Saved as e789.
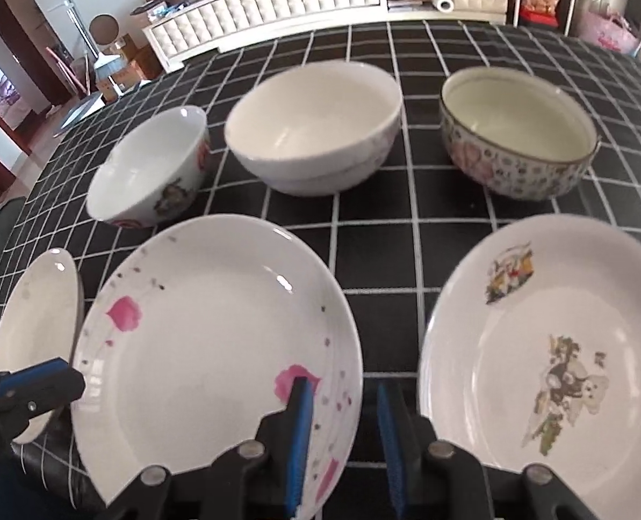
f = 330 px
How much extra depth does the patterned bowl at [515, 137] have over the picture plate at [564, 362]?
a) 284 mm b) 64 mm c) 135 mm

b)

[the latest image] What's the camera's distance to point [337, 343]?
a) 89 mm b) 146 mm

b)

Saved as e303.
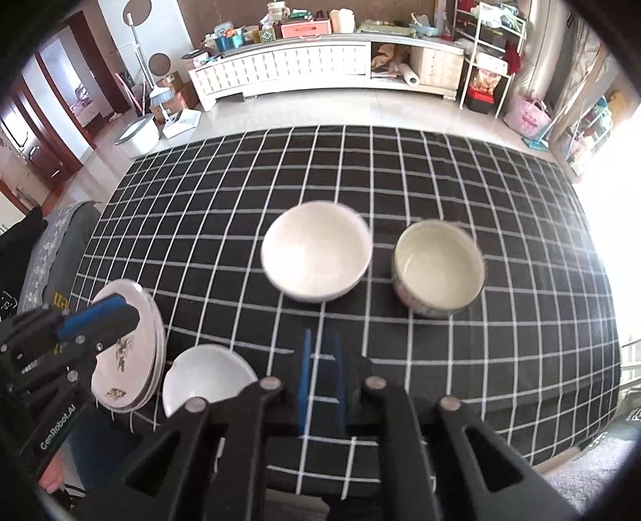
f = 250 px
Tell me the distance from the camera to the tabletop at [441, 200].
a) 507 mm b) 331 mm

b)

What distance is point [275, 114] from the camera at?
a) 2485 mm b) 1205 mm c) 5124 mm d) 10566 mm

b)

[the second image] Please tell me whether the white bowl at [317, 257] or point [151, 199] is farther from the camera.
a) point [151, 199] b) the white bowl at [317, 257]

a)

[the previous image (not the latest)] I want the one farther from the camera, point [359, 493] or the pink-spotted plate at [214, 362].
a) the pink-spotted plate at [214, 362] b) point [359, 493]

a)

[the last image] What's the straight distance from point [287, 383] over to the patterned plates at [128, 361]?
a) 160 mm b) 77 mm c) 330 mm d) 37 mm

c)

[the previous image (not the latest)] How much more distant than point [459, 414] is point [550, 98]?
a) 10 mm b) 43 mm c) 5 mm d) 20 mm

b)

